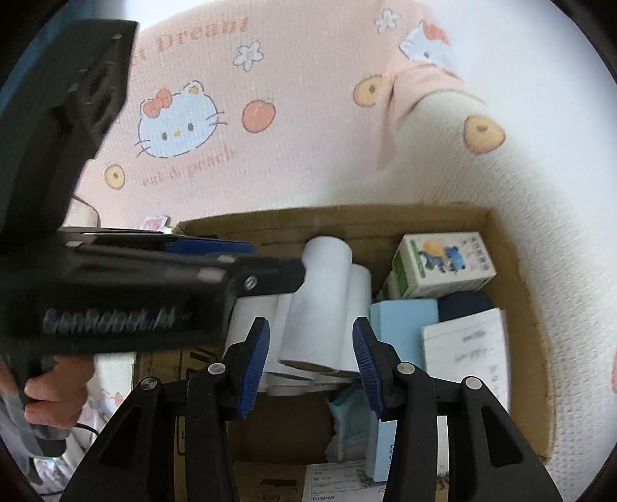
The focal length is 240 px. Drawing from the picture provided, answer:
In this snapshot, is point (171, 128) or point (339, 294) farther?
point (171, 128)

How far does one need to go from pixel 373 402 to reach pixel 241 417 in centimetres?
4.7

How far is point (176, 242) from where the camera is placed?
0.117 m

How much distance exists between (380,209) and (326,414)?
0.770 ft

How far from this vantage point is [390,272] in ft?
0.734

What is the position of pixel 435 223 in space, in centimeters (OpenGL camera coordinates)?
(10.9, 3.0, -17.8)

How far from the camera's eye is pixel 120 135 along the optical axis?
322 mm

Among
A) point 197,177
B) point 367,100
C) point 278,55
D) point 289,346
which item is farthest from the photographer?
point 197,177

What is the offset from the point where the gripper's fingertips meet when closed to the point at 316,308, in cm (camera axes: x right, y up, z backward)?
(0.5, 0.4, -2.5)

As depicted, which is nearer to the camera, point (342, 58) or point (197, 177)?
point (342, 58)

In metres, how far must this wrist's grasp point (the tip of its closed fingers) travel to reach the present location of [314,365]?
0.032

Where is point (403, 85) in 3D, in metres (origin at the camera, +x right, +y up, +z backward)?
(0.140, 0.248, -0.252)

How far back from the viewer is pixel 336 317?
155mm

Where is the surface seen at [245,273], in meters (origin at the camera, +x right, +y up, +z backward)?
(-0.022, -0.005, -0.082)

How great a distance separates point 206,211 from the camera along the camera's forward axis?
44.6cm

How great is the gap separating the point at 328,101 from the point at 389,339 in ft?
1.267

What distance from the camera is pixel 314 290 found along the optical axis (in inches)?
6.32

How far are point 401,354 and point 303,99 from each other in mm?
405

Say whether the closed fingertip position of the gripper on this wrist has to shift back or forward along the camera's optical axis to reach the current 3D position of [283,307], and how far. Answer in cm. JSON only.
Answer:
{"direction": "forward", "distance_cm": 6.1}

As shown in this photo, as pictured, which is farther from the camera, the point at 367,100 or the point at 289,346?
the point at 367,100

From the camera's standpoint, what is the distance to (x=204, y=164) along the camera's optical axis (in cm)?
40.7

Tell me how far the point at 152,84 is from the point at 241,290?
1.513 ft

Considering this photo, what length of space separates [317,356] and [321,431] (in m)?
0.170

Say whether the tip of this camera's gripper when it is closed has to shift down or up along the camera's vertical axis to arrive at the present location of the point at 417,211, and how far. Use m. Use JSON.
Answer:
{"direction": "up", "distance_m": 0.074}

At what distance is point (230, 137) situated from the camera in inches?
15.15

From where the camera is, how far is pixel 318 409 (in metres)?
0.243

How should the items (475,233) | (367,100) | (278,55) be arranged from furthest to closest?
(367,100), (278,55), (475,233)
